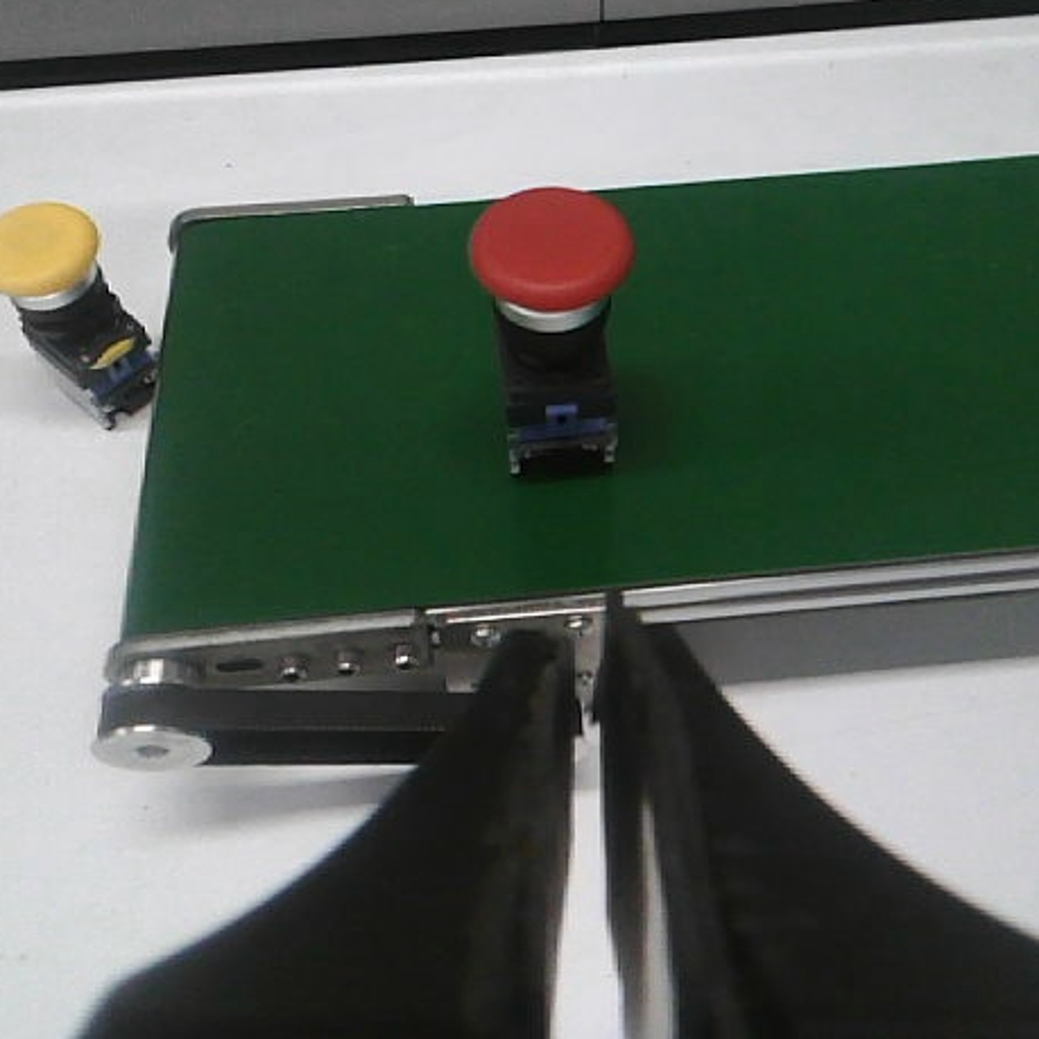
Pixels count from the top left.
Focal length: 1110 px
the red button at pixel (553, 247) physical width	3.7 cm
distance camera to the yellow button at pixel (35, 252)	35.2 cm
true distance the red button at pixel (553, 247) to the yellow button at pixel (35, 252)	19.3 cm
